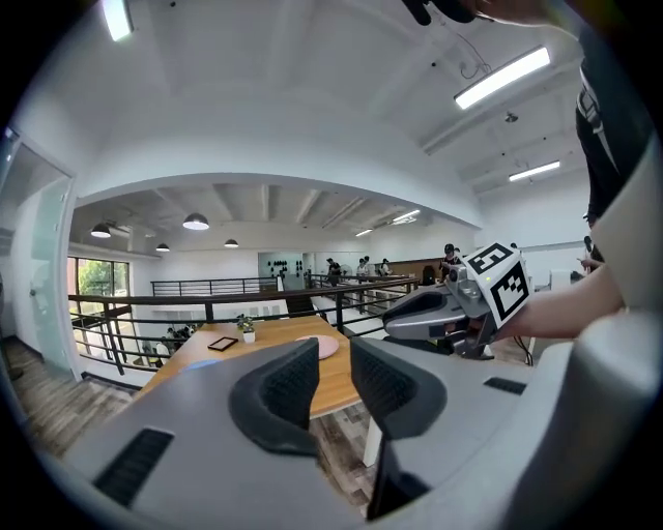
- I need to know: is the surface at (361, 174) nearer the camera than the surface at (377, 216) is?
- yes
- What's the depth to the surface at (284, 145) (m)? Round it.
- about 1.4 meters
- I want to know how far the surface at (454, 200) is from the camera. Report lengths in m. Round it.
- about 2.7 meters
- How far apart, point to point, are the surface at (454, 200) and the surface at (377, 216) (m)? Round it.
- about 3.2 meters
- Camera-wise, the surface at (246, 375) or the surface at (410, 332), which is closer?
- the surface at (246, 375)
